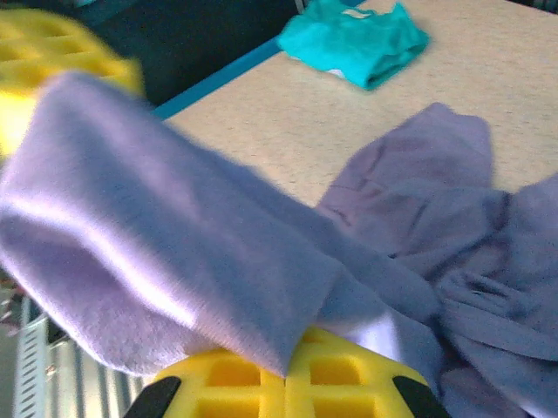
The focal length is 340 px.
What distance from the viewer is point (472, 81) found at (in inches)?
17.96

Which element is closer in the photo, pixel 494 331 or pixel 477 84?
pixel 494 331

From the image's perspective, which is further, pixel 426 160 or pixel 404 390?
pixel 426 160

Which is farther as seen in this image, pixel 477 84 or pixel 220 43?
pixel 220 43

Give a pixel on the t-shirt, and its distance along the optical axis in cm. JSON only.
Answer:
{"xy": [174, 244], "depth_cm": 6.2}

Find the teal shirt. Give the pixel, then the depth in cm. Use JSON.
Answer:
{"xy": [353, 39], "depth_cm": 51.5}

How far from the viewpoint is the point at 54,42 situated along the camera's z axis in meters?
0.116

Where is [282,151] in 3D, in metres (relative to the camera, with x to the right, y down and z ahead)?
(0.003, -0.088, 0.495)

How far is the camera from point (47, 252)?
6.8cm

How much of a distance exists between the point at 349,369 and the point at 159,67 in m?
0.708

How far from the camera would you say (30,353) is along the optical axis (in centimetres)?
43.1

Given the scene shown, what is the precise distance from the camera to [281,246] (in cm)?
7.2

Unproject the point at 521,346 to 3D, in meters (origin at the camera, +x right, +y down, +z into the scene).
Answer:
(0.170, 0.094, 0.238)

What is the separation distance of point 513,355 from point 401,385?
23.9 centimetres

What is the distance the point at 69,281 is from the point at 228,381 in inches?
1.55

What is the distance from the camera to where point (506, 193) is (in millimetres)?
315

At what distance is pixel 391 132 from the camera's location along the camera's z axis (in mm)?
414

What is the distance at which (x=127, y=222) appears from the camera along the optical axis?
0.062 metres

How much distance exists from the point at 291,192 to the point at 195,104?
12.43 inches
